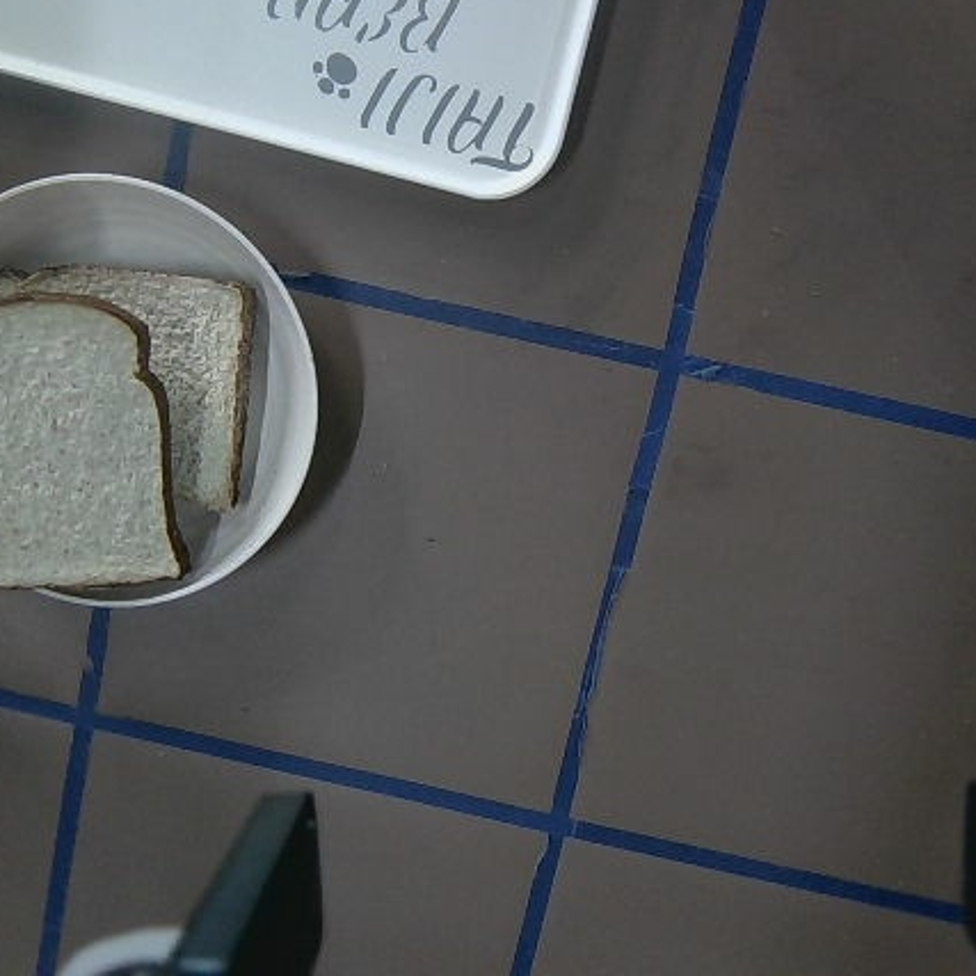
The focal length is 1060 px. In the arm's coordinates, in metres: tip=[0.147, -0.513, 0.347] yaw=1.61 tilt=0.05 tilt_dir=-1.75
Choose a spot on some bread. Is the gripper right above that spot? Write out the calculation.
Bread: pixel (44, 421)
Spot straight below the gripper: (616, 488)
Offset right in the picture ≈ -0.253 m
Offset up in the picture ≈ 0.040 m
Picture right, in the arm's axes = (cos(yaw), sin(yaw)) = (cos(1.61), sin(1.61)) = (-0.039, 0.999)
Picture up, in the arm's axes = (-sin(yaw), cos(yaw)) = (-0.999, -0.039)
Move = offset right × picture right + offset up × picture up = -0.253 × (-0.039, 0.999) + 0.040 × (-0.999, -0.039) = (-0.030, -0.254) m
New position = tip + move = (0.147, -0.513) + (-0.030, -0.254) = (0.117, -0.767) m
Length of the move = √((-0.030)² + (-0.254)²) = 0.256 m
Lined up (within 0.02 m)? 0.256 ≥ 0.02, so no
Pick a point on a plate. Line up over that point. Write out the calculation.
Plate: pixel (60, 220)
Spot straight below the gripper: (616, 488)
Offset right in the picture ≈ -0.254 m
Offset up in the picture ≈ 0.131 m
Picture right, in the arm's axes = (cos(yaw), sin(yaw)) = (cos(1.61), sin(1.61)) = (-0.039, 0.999)
Picture up, in the arm's axes = (-sin(yaw), cos(yaw)) = (-0.999, -0.039)
Move = offset right × picture right + offset up × picture up = -0.254 × (-0.039, 0.999) + 0.131 × (-0.999, -0.039) = (-0.121, -0.259) m
New position = tip + move = (0.147, -0.513) + (-0.121, -0.259) = (0.026, -0.772) m
Length of the move = √((-0.121)² + (-0.259)²) = 0.286 m
Lined up before the move (within 0.02 m)? 0.286 ≥ 0.02, so no
